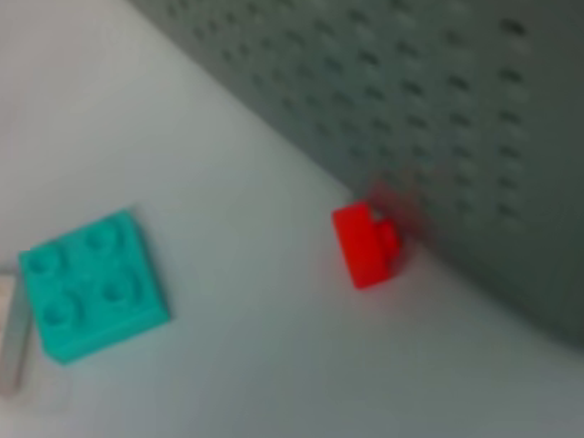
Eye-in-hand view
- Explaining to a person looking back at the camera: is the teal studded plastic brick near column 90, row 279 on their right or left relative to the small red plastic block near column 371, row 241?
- right
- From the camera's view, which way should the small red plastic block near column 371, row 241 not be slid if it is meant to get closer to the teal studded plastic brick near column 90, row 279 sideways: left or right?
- right
